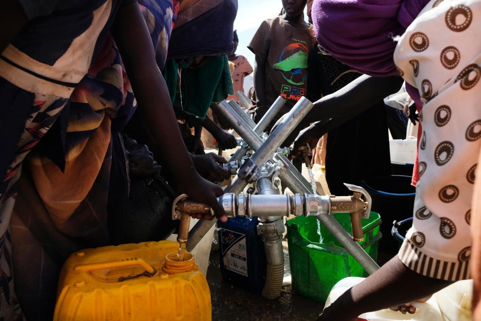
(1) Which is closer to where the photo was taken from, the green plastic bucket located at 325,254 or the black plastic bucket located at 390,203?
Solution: The green plastic bucket
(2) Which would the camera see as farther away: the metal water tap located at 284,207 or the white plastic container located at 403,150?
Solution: The white plastic container
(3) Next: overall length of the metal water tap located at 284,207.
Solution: Around 47 cm
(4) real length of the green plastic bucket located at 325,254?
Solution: Around 34 cm
